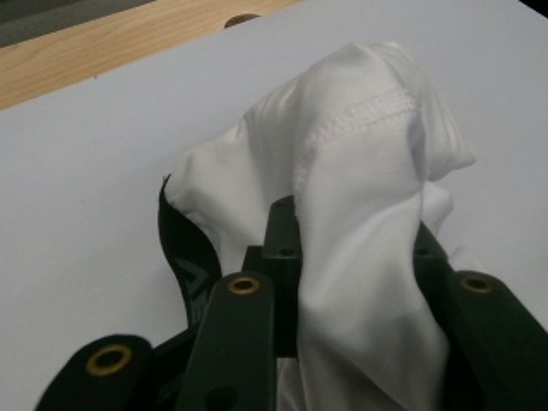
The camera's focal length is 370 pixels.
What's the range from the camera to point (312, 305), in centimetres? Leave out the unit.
7.2
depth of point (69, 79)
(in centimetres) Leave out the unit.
30.2
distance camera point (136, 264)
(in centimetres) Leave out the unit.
20.6
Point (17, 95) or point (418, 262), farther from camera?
point (17, 95)
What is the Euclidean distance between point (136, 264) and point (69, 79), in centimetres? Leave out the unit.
18.4
